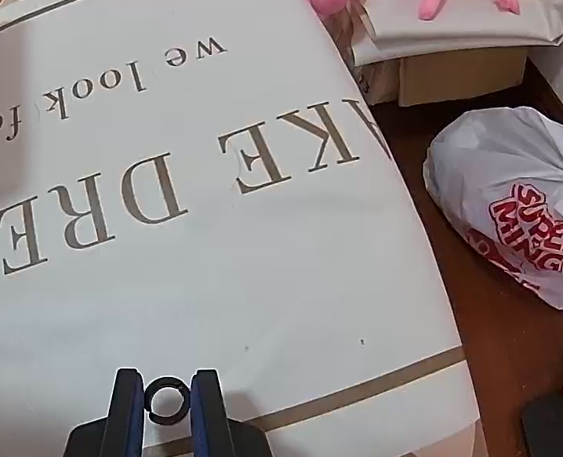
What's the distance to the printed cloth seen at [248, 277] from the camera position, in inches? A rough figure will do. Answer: 6 inches
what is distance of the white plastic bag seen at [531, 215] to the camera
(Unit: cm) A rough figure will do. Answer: 47 centimeters
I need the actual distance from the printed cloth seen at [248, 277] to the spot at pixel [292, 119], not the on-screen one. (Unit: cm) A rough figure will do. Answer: 7 centimeters
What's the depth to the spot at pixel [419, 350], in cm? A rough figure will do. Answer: 14 centimeters
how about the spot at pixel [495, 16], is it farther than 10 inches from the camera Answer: yes
